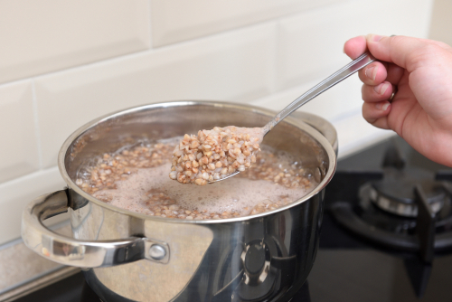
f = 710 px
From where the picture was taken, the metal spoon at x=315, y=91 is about 55.0 cm away.
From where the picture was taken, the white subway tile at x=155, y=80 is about 61.5 cm away.
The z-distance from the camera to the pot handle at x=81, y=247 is 42.9 cm.
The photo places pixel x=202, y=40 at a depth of 63.2 cm.
